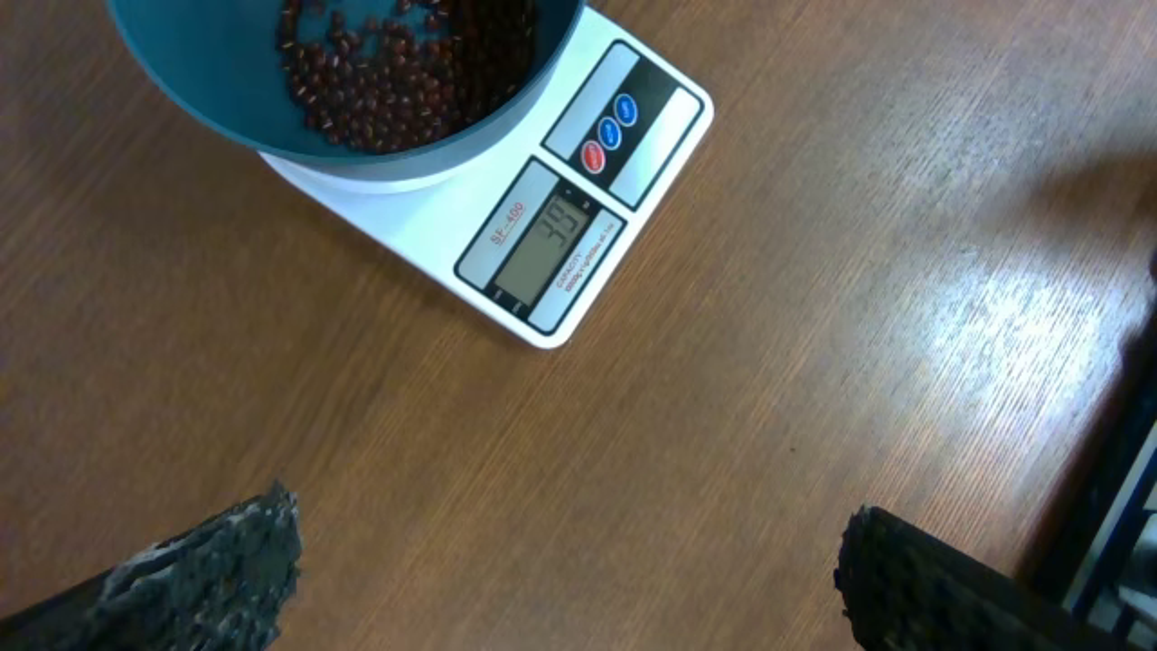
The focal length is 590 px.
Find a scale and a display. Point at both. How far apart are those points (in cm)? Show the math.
Scale: pixel (516, 228), depth: about 27.6 cm
Display: pixel (561, 225), depth: about 28.0 cm
Difference across the image: about 2.1 cm
Depth difference = 28.0 - 27.6 = 0.4 cm
Straight-line distance = sqrt(difference across the image^2 + depth difference^2) = sqrt(2.1^2 + 0.4^2) = 2.1 cm
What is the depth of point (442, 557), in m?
0.278
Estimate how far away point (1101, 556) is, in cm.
27.5
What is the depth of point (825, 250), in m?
0.304
